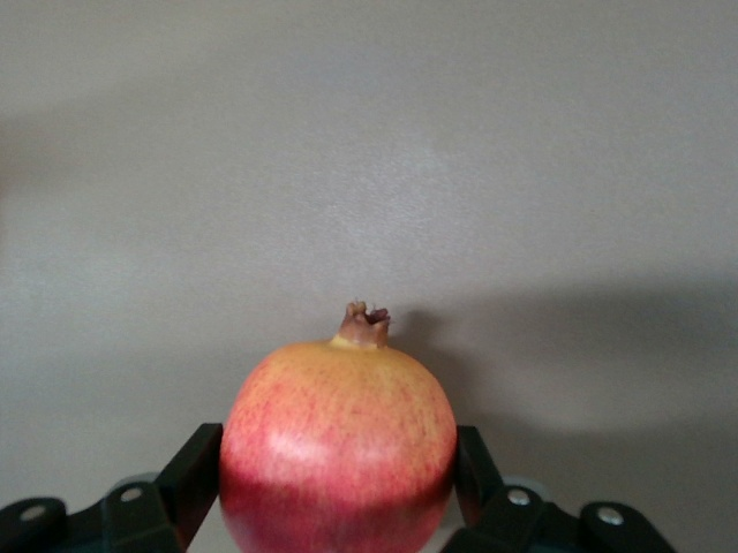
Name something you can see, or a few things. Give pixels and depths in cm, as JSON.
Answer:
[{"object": "fruit", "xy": [338, 426], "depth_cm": 12.0}]

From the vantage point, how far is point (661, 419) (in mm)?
153

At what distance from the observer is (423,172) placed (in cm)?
17.4

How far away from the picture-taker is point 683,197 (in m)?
0.148

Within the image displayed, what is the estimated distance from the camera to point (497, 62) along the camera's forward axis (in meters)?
0.164

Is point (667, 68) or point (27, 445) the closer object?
point (667, 68)

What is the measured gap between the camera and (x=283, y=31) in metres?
0.189

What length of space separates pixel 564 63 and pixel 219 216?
0.152 meters

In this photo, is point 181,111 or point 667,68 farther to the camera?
point 181,111

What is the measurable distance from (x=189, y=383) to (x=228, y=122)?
0.400ft

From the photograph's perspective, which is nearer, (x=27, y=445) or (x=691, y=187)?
(x=691, y=187)

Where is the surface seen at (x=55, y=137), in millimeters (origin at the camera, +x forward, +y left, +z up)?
(230, 164, 73)

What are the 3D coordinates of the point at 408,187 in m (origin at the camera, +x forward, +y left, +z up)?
(0.176, -0.015, 0.036)

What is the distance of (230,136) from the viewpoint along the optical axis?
0.652ft

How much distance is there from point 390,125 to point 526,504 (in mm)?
139

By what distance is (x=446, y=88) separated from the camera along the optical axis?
17.0cm

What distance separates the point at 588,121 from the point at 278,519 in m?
0.160

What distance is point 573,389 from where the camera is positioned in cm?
16.1
